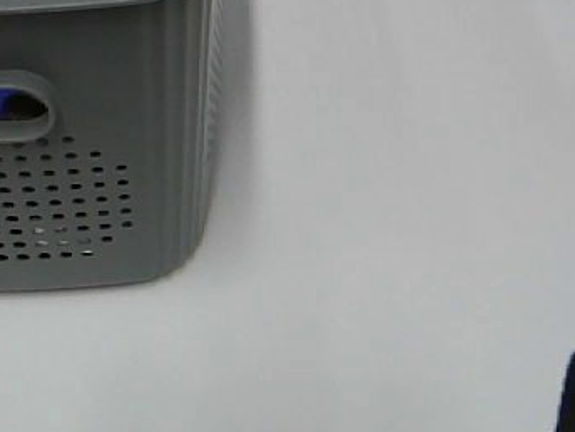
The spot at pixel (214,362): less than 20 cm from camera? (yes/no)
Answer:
no
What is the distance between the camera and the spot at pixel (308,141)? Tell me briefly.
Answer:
Maybe 50.8 cm.
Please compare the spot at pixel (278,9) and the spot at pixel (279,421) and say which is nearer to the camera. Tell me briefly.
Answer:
The nearer one is the spot at pixel (279,421).
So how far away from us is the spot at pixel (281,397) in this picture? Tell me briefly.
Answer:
39.7 cm, roughly.
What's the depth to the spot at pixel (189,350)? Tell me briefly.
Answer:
Depth: 40.8 cm.
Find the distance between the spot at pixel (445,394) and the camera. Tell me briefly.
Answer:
Somewhere near 40.6 cm.
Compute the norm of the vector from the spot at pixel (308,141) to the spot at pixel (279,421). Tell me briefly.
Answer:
Looks like 18.6 cm.
